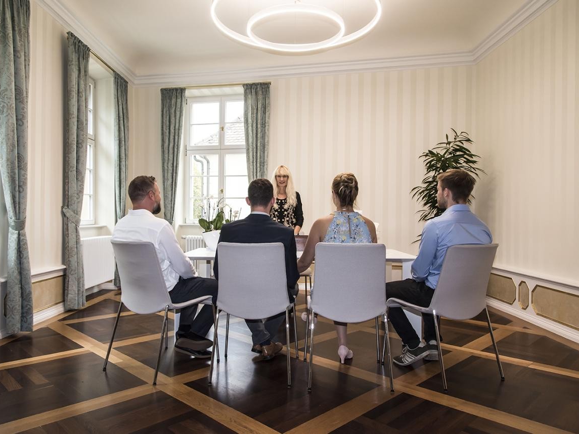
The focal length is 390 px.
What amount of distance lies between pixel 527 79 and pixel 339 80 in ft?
8.06

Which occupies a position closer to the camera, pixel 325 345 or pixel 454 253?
pixel 454 253

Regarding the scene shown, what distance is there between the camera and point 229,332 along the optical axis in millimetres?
3477

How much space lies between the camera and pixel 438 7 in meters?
4.67

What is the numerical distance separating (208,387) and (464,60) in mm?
5378

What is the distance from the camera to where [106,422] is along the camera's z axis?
1920mm

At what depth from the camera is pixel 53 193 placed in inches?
164

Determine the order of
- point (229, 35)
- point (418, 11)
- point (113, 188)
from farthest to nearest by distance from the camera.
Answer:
point (113, 188) > point (418, 11) > point (229, 35)

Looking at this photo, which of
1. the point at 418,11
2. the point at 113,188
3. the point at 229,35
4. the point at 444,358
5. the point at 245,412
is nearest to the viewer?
the point at 245,412

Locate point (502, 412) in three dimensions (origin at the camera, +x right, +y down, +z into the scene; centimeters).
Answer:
(112, 103, 211)

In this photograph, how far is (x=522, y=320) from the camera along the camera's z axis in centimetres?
421

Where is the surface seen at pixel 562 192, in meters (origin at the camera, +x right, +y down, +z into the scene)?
(2.57, -0.23, 3.78)

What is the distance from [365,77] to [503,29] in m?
1.79

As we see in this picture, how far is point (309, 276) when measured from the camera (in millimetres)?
3963

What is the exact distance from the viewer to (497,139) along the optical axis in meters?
4.93

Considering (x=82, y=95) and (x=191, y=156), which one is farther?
(x=191, y=156)

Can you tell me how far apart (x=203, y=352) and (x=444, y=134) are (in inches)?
178

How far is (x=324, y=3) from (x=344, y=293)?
3648 mm

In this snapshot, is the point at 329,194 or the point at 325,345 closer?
the point at 325,345

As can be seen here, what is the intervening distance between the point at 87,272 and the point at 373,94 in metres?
4.57

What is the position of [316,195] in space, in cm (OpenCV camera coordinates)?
(41, -33, 595)

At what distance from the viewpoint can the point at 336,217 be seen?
2.75 metres

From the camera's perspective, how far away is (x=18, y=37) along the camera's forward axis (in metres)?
3.41
